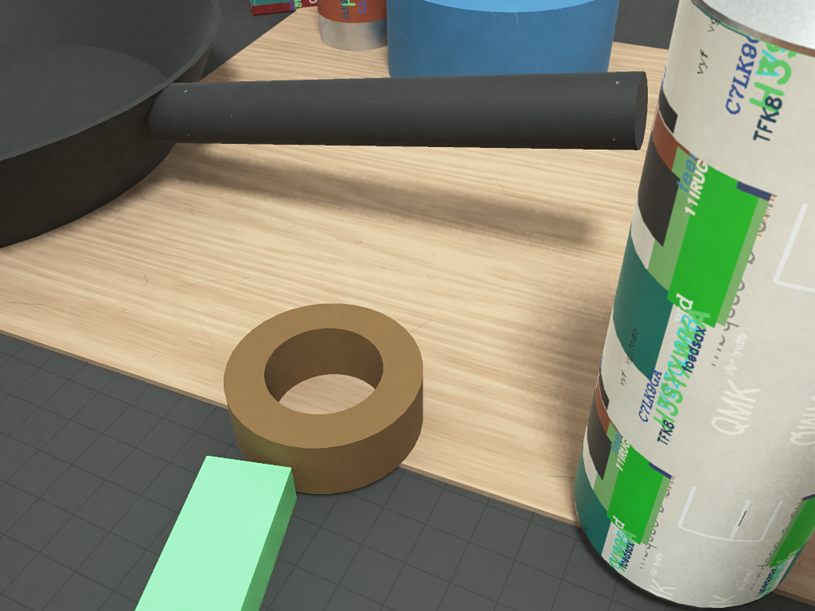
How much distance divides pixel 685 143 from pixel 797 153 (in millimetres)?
18

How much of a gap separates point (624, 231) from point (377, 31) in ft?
0.631

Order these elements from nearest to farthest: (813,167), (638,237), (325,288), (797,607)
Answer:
(813,167) < (638,237) < (797,607) < (325,288)

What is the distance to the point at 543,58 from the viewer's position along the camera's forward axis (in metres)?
0.334

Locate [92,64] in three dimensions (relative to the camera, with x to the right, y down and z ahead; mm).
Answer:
(-159, -122, 390)

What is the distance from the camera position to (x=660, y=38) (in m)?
0.420

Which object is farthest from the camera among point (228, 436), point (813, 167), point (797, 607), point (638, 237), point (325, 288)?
point (325, 288)

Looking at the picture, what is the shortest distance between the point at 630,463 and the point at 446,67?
233 millimetres

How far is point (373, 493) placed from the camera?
0.203 meters

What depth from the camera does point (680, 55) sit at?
0.113 m

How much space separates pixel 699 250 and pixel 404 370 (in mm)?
102

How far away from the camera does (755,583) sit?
0.165 m

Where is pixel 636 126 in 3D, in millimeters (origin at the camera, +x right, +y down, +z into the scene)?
(63, -49, 212)

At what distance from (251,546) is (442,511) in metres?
0.050

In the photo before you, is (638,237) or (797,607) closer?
(638,237)

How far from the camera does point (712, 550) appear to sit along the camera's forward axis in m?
0.156

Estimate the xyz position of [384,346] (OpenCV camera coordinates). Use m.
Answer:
(-0.006, 0.011, 0.214)

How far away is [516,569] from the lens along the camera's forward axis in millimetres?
186

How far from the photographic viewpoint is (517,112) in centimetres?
22.2

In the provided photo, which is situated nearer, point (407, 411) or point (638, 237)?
point (638, 237)

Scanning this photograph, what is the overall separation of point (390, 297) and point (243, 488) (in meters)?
0.091

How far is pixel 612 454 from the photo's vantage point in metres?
0.162

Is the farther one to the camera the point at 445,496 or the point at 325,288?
the point at 325,288
